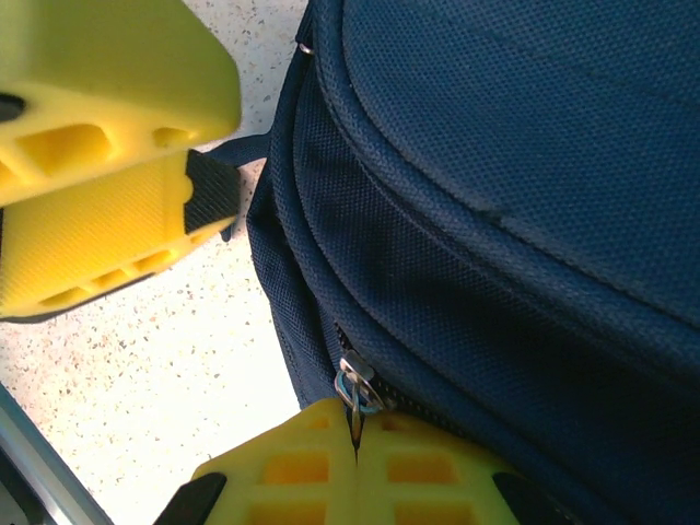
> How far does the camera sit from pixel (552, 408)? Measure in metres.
0.064 m
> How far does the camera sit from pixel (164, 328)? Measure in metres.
0.247 m
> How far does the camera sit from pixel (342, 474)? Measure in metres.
0.063 m
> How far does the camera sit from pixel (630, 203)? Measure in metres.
0.055 m
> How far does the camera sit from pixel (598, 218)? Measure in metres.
0.056 m
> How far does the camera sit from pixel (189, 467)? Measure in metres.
0.239 m
